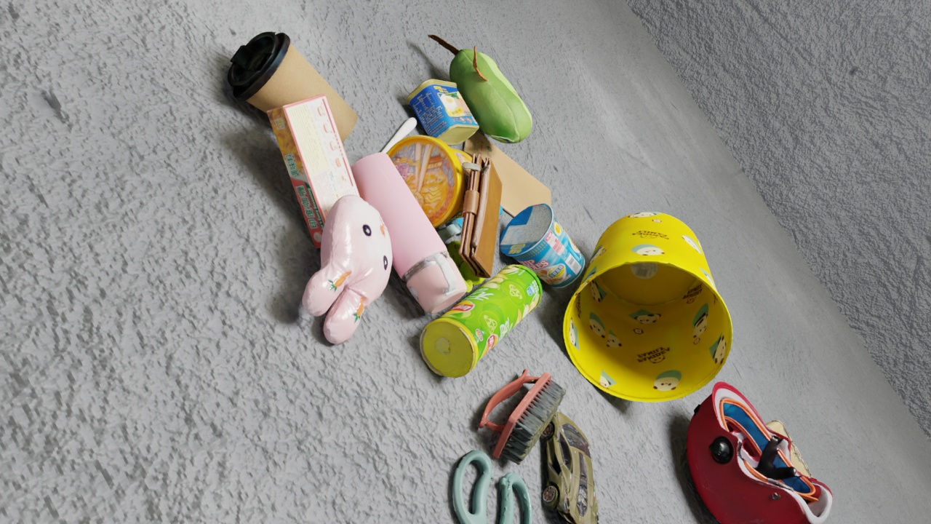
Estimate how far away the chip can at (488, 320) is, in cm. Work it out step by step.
Edge pixels: (426, 364), (540, 280)
Actual size parallel to the image plane ≈ 17.7 cm
Size in pixels = sqrt((540 - 426)^2 + (364 - 280)^2) = 142 px
Focal length ≈ 670 px
Distance = focal length * actual size / size in pixels = 670 * 17.7 / 142 = 83.5 cm
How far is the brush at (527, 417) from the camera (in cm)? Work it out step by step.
Edge pixels: (547, 372), (492, 456)
Actual size parallel to the image plane ≈ 12.1 cm
Size in pixels = sqrt((547 - 492)^2 + (456 - 372)^2) = 100 px
Distance = focal length * actual size / size in pixels = 670 * 12.1 / 100 = 81.1 cm
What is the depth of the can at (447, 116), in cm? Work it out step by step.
Edge pixels: (424, 81), (461, 143)
Actual size parallel to the image plane ≈ 11.2 cm
Size in pixels = sqrt((461 - 424)^2 + (143 - 81)^2) = 72 px
Distance = focal length * actual size / size in pixels = 670 * 11.2 / 72 = 104.2 cm
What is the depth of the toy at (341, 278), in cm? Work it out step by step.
Edge pixels: (369, 204), (328, 342)
Actual size parallel to the image plane ≈ 15.1 cm
Size in pixels = sqrt((369 - 328)^2 + (342 - 204)^2) = 144 px
Distance = focal length * actual size / size in pixels = 670 * 15.1 / 144 = 70.3 cm
